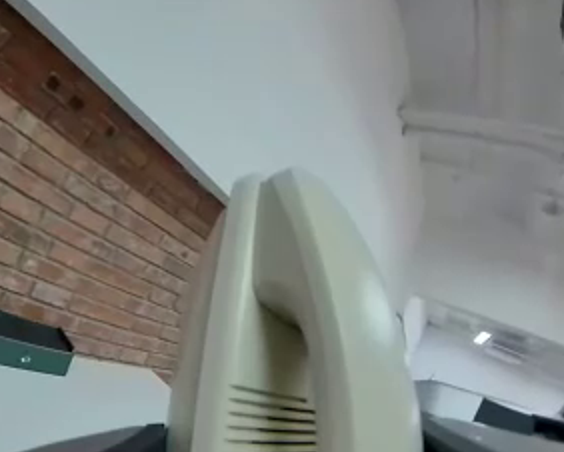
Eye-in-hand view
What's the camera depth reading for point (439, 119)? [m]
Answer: 2.01
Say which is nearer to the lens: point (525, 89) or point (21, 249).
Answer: point (21, 249)
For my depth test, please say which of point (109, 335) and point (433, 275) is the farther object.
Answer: point (433, 275)
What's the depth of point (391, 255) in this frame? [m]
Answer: 2.74
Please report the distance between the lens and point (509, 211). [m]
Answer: 2.75
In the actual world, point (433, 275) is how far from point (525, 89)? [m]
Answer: 2.25
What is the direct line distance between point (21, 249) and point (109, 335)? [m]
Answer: 0.40
